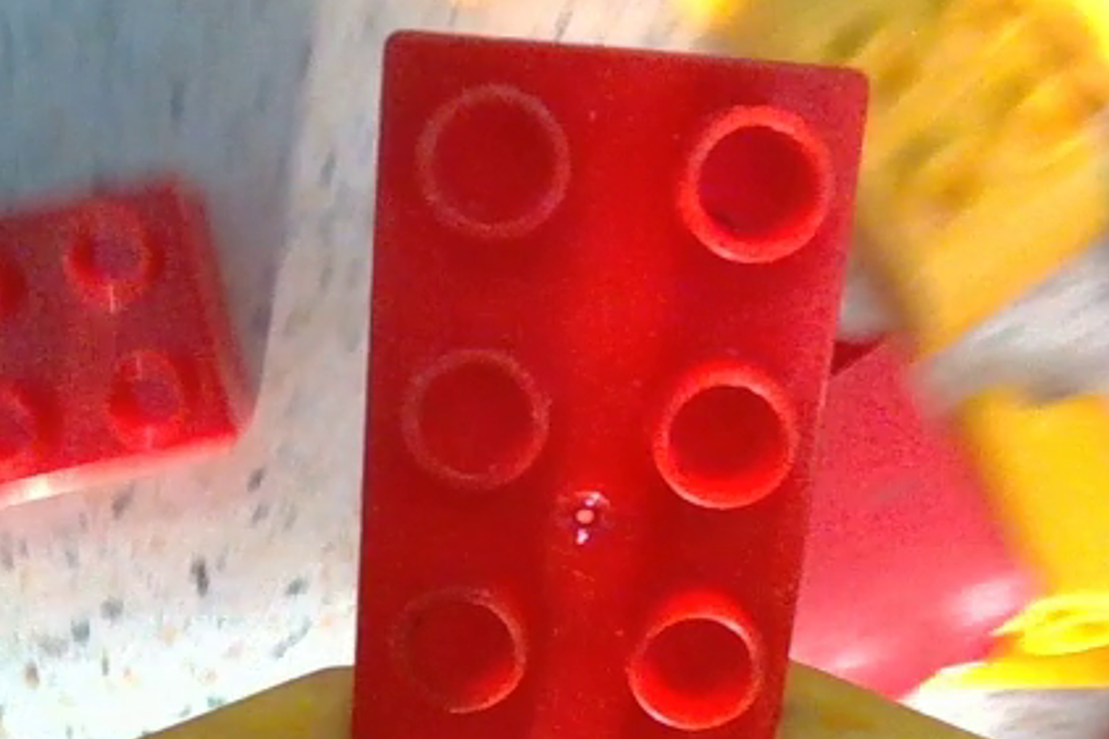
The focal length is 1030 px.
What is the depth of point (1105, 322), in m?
0.153
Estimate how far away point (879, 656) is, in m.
0.117
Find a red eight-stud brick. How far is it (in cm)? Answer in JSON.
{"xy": [597, 432], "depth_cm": 6.7}
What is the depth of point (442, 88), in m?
0.063
